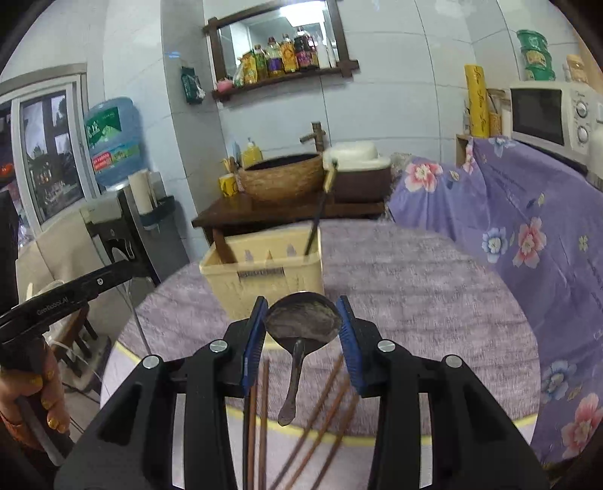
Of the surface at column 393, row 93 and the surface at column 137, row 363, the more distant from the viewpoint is the surface at column 393, row 93.
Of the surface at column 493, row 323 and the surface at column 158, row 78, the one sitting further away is the surface at column 158, row 78.
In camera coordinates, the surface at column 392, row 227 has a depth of 568 mm.
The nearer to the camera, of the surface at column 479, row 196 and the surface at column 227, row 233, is the surface at column 479, row 196.
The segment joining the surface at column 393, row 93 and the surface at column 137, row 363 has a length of 1380 mm.
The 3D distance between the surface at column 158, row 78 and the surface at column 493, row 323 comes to 1336 mm.
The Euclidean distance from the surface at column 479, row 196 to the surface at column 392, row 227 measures 466 mm.
